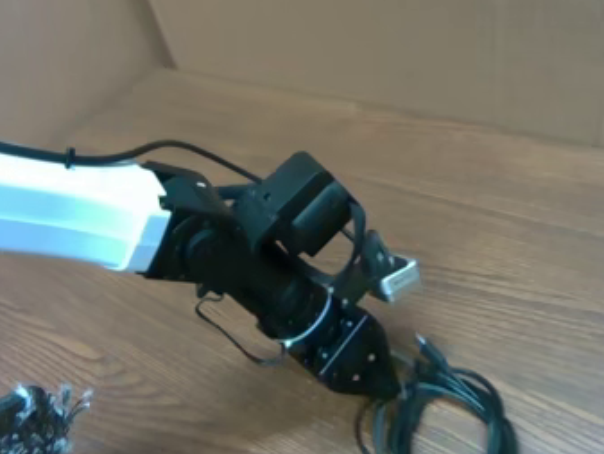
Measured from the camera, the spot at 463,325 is 60.7 cm away.
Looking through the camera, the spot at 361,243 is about 49.5 cm away.
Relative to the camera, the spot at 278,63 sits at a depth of 101.1 cm.
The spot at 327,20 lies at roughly 88.1 cm from the camera.
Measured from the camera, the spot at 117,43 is 115.9 cm away.
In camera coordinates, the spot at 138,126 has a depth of 106.5 cm.
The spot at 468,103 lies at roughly 82.5 cm from the camera.
